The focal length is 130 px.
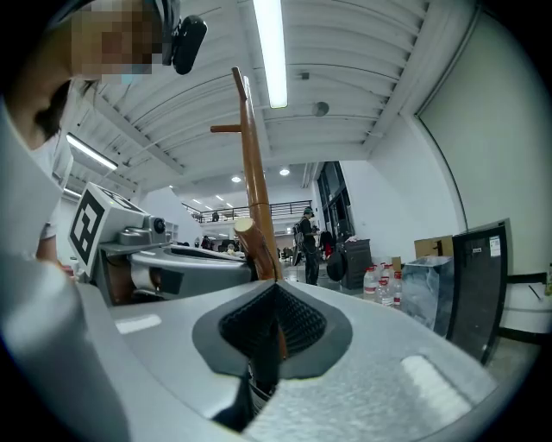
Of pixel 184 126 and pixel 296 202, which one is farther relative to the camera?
pixel 296 202

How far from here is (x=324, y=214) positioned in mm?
5743

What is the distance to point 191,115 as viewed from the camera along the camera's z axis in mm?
1289

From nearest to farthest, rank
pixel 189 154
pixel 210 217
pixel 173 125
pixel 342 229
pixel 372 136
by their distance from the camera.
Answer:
pixel 173 125 < pixel 372 136 < pixel 189 154 < pixel 342 229 < pixel 210 217

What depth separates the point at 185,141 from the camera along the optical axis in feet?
5.703

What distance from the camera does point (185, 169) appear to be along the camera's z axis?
2343 mm

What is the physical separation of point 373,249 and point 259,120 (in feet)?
9.532

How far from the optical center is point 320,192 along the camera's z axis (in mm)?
5976

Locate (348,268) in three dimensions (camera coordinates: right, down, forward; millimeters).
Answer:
(1194, 796, 1923)

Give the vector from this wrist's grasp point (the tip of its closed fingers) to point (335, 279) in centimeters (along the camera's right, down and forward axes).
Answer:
(98.9, 94.3, 186.6)

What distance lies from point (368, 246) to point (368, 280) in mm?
734

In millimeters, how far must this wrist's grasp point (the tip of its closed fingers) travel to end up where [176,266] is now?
73

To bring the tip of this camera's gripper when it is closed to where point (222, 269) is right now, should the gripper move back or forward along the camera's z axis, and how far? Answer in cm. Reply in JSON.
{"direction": "back", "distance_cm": 2.0}

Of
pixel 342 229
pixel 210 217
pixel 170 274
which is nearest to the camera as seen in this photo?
pixel 170 274

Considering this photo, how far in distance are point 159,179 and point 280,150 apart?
284.6cm

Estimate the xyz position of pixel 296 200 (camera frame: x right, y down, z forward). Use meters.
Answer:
(0.959, -0.914, 6.202)

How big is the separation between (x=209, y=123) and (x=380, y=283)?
3069mm

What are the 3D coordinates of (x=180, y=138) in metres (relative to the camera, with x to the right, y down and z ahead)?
(-1.579, -1.341, 1.671)

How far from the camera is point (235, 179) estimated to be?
474.7 centimetres

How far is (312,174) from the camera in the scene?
574.5 cm

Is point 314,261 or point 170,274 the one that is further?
point 314,261

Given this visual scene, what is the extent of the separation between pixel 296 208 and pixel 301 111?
4.792 metres

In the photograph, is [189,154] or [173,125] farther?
[189,154]

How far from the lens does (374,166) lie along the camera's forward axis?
190.3cm

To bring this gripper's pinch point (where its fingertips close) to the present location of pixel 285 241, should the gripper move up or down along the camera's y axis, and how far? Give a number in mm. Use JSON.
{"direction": "down", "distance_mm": 927}

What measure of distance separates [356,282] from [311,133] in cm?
255.1

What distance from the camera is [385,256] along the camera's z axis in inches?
71.01
